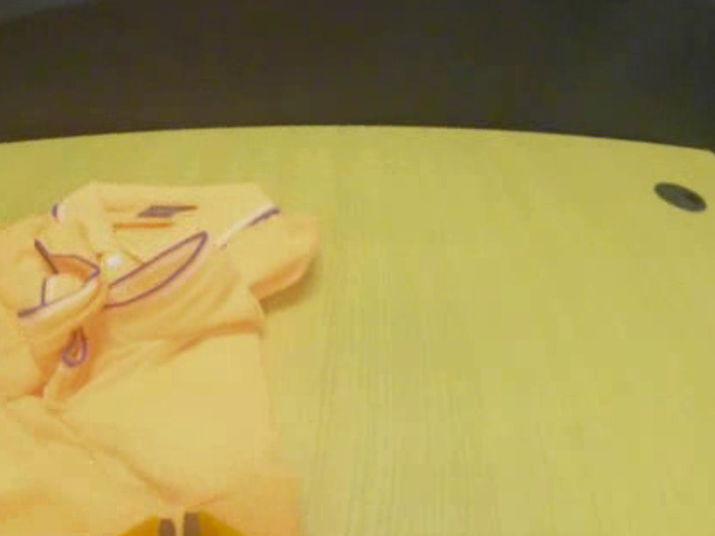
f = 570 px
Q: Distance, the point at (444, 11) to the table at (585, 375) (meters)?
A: 0.412 meters
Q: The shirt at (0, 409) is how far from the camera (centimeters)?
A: 20.3 centimeters
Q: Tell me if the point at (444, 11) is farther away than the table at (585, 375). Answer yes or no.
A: Yes
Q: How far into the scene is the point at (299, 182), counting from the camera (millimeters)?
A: 459 millimeters
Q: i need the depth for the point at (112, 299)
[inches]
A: 10.1 inches
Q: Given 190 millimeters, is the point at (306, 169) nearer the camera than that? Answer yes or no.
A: No
